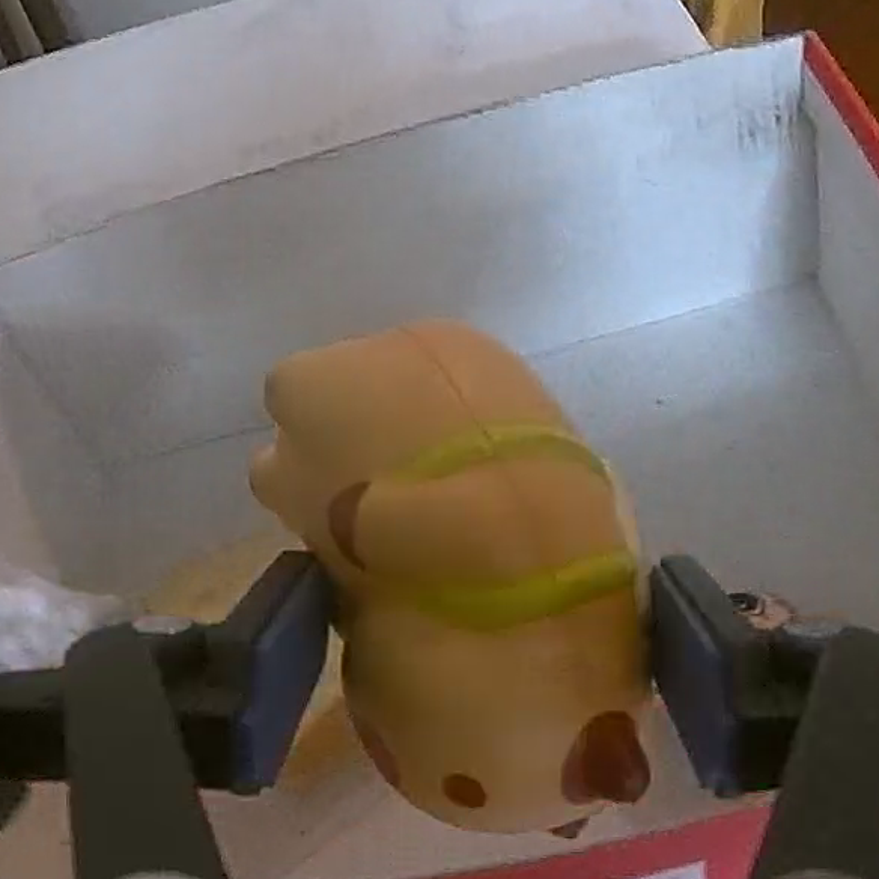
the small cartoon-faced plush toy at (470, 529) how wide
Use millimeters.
35
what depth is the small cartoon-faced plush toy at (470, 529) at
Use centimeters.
11.2
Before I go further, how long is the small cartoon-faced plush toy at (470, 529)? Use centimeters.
6.0
